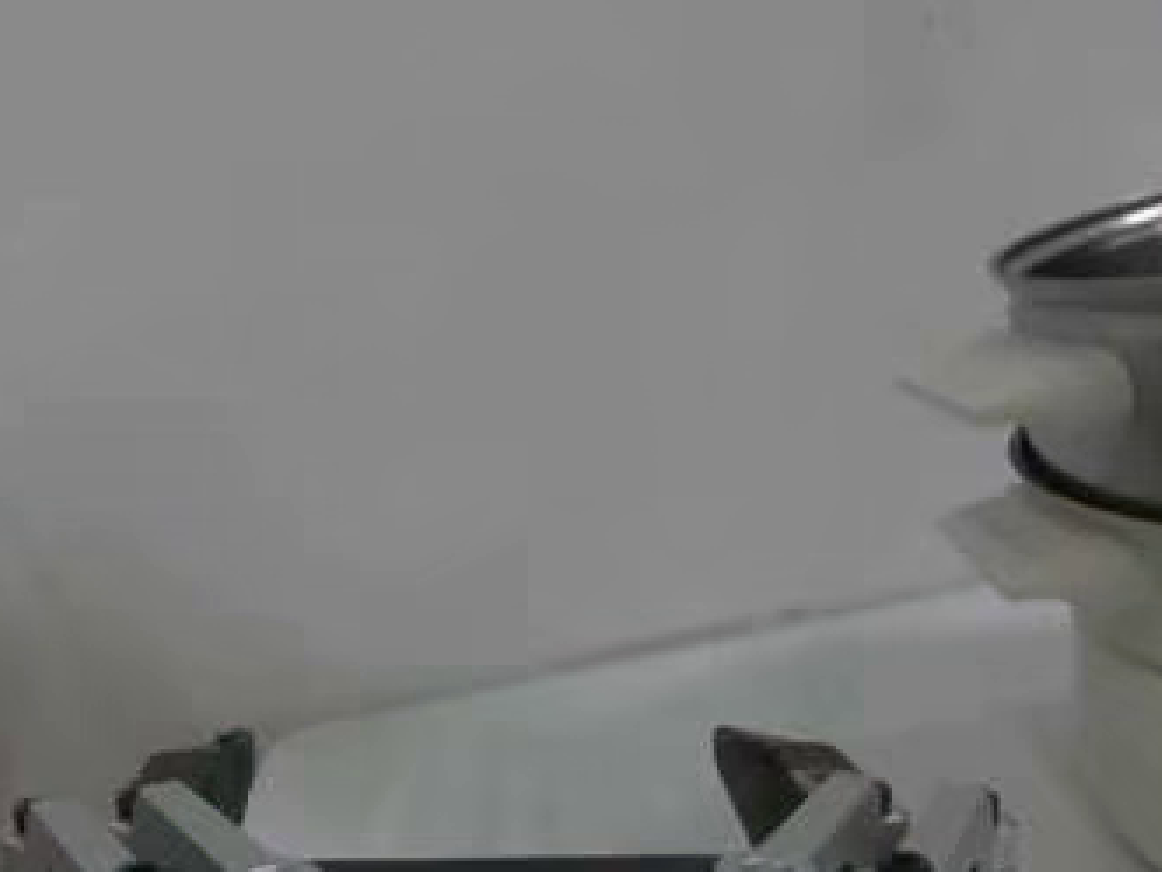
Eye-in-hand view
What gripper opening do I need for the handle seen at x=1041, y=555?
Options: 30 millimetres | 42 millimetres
30 millimetres
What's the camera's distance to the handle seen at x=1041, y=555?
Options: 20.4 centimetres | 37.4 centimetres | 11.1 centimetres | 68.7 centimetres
37.4 centimetres
